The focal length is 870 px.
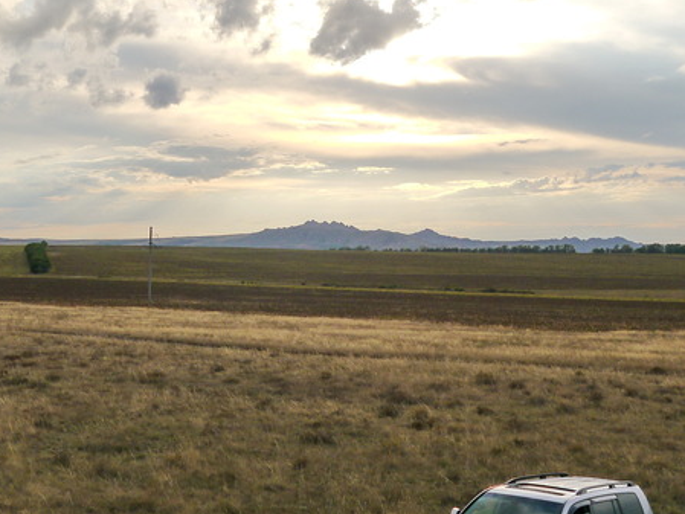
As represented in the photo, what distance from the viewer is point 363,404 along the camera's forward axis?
1123 inches

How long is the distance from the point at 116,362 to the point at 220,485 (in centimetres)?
1875

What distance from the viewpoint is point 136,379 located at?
1268 inches

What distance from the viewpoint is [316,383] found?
32.6 metres

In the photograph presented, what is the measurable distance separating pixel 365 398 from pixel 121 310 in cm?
4715

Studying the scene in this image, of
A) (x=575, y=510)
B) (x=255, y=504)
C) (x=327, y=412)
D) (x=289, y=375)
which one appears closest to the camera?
(x=575, y=510)

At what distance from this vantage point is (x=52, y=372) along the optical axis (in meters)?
32.9

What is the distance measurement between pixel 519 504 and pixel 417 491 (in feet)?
20.3

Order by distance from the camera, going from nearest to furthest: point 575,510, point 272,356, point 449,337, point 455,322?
point 575,510, point 272,356, point 449,337, point 455,322

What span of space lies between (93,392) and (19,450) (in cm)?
780

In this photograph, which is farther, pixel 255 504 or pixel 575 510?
pixel 255 504

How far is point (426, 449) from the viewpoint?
22.5 metres

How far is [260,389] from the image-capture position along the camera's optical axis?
30.8m

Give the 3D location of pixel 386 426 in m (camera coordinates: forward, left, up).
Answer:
(25.14, -1.24, -4.85)

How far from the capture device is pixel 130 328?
178ft

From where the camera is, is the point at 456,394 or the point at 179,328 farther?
the point at 179,328

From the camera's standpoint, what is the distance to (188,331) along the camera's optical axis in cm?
5222

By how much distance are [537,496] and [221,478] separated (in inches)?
341

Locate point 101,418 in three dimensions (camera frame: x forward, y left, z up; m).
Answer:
(25.37, 7.13, -4.79)

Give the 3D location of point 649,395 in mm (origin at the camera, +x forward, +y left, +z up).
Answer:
(31545, -10733, -4883)

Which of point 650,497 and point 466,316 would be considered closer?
point 650,497

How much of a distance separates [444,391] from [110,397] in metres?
11.8

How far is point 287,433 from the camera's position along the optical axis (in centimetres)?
2393
